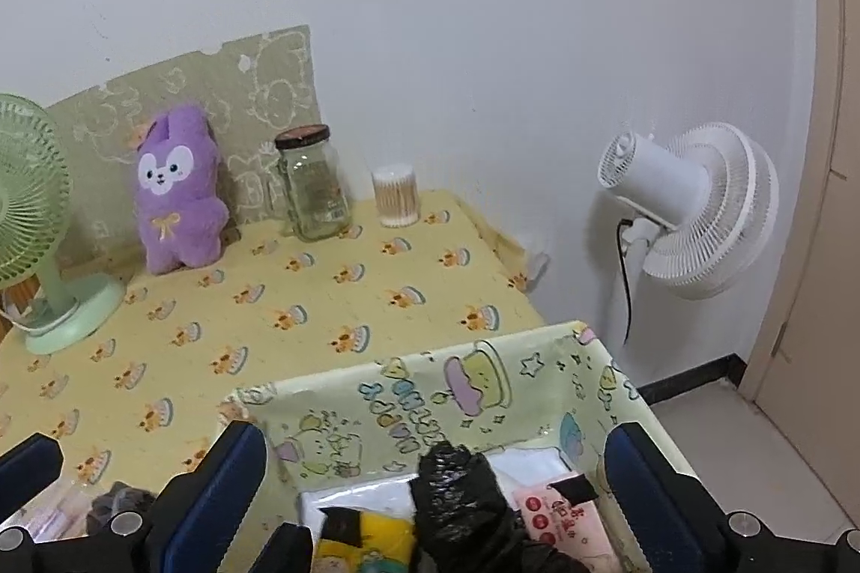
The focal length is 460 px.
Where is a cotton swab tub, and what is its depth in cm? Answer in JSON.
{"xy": [397, 197], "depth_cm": 57.6}
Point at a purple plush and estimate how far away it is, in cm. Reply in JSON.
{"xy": [176, 189], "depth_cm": 51.7}
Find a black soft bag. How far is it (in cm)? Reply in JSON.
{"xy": [491, 545], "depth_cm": 17.9}
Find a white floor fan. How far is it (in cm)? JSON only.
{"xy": [700, 208], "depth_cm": 58.3}
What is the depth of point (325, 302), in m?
0.459
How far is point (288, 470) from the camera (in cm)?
24.4
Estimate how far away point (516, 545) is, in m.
0.179
